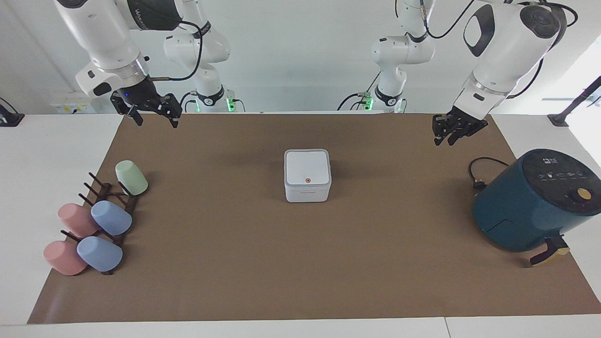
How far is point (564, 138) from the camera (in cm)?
120.8
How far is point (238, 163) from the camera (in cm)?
108.9
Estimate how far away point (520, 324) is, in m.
0.79
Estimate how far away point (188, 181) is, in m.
1.04
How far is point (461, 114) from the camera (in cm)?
66.5
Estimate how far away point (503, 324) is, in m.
0.79
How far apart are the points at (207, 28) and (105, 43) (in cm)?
63.5
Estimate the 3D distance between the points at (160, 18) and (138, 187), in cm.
61.2
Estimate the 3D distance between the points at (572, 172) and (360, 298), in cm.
66.6
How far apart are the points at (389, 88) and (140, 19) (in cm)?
99.2
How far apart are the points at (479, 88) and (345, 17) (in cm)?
116.1
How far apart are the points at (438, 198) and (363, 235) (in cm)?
31.8
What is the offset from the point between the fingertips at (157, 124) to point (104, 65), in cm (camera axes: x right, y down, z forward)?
0.6, -7.6, -21.4
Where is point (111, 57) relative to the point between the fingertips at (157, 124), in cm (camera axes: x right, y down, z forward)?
2.6, -8.6, -22.1
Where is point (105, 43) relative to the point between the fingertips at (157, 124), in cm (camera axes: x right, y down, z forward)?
3.2, -10.1, -24.7
